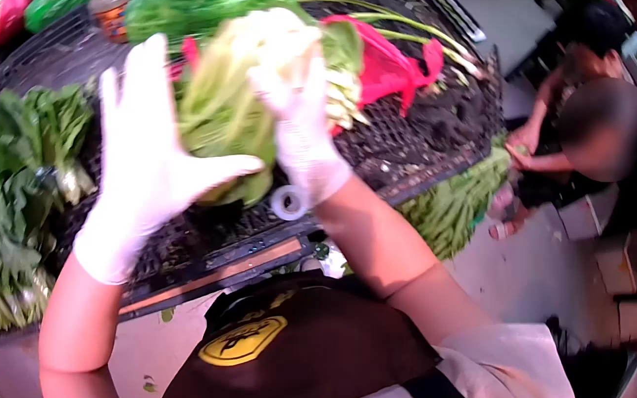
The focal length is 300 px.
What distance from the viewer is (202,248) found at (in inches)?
21.15

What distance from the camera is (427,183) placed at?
25.12 inches

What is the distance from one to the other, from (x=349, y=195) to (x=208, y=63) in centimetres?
17.0

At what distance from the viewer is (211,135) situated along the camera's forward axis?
0.224 m

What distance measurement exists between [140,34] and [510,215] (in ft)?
6.216

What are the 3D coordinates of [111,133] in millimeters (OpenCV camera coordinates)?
(-171, -53, 202)

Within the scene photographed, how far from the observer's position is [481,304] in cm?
137.1

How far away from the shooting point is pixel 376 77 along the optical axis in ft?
2.026

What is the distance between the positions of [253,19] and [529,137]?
1092 millimetres

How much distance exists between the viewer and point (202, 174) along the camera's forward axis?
213 millimetres

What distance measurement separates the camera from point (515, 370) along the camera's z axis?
15.3 centimetres

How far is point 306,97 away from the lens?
0.769 ft

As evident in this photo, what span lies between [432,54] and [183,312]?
1.354 meters

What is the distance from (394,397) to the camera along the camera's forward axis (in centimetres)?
16.5

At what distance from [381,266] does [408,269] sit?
32 millimetres

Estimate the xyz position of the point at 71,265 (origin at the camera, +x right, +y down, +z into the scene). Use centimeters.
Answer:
(-20.2, 5.8, 18.3)

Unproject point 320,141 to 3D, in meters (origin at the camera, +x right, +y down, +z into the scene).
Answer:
(0.002, -0.050, 0.261)
